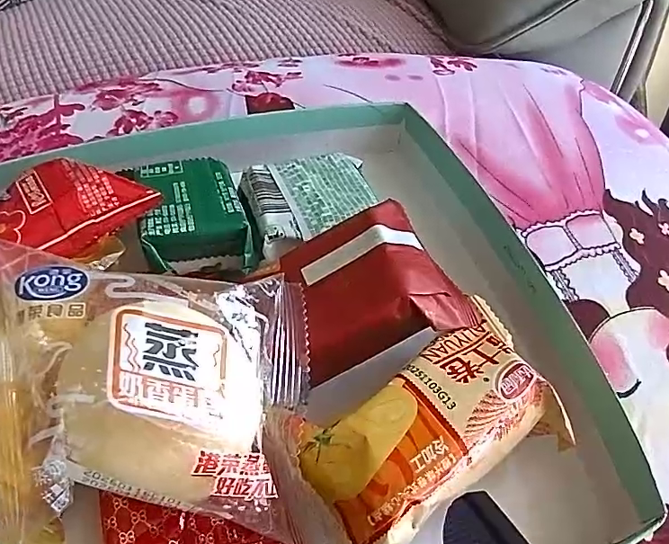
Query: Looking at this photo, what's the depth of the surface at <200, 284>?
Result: approx. 14.4 cm
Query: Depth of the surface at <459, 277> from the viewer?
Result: approx. 23.6 cm
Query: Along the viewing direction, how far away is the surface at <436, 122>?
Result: approx. 32.4 cm
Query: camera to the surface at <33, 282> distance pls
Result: approx. 12.4 cm
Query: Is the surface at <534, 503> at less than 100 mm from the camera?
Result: no
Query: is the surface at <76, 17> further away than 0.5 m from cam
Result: no
